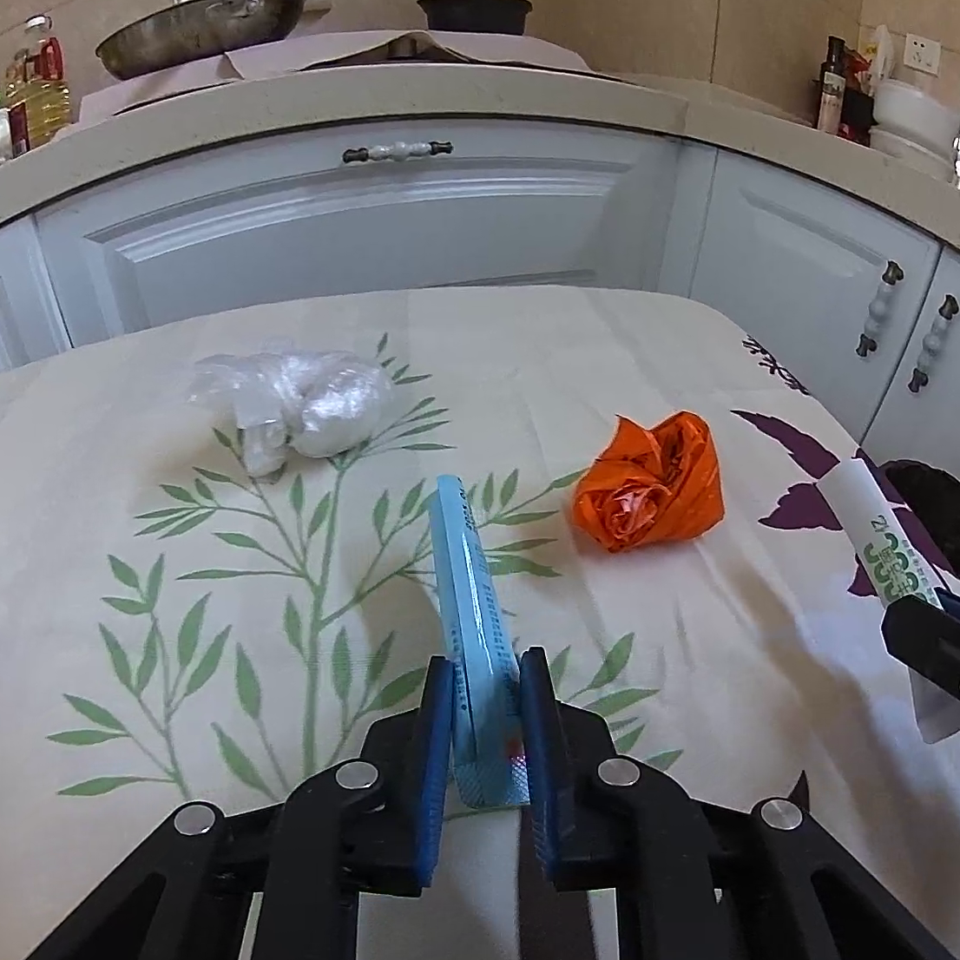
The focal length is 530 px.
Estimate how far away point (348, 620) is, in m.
0.154
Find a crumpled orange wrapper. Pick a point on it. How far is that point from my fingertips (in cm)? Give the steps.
Where the fingertips would meet: pixel (484, 679), depth ≈ 13.1 cm
Crumpled orange wrapper: pixel (647, 483), depth ≈ 16.0 cm
Forward = object depth − fingertip depth = 16.0 − 13.1 = 2.9 cm
Right of the fingertips ≈ 5.1 cm
Down from the fingertips ≈ -5.3 cm
Straight-line distance = √(forward² + right² + down²) = √(2.9² + 5.1² + (-5.3)²) = 7.9 cm
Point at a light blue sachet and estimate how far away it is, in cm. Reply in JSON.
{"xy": [469, 600], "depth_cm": 13.6}
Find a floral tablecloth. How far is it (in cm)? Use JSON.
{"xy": [43, 496], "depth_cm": 18.7}
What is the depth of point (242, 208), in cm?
42.8
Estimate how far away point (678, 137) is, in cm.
54.4
